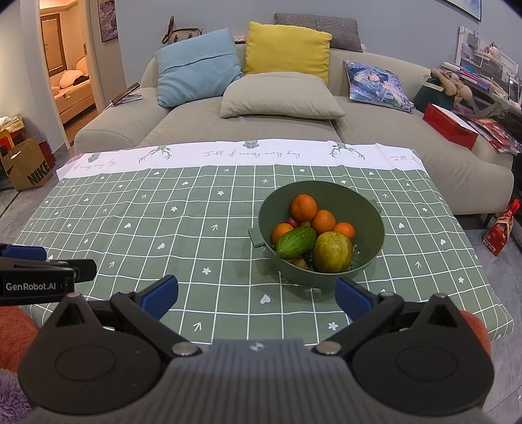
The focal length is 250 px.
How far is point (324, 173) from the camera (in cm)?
58.9
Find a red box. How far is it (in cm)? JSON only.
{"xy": [452, 131], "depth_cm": 76.1}
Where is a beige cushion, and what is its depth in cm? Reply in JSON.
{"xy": [296, 95], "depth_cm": 80.5}
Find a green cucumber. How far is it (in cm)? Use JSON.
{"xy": [296, 242], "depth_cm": 30.6}
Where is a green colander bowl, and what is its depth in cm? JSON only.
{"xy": [348, 206], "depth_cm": 41.3}
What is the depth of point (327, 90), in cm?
87.7
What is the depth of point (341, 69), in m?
1.096
